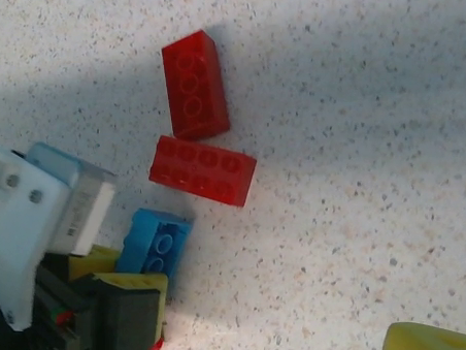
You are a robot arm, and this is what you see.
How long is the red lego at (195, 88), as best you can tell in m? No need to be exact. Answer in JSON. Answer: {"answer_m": 0.07}
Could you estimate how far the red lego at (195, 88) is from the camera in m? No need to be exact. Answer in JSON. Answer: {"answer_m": 0.25}
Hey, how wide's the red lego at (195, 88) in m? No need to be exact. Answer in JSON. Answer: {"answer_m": 0.04}
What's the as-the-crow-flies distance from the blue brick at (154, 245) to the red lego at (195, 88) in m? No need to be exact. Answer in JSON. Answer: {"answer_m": 0.10}
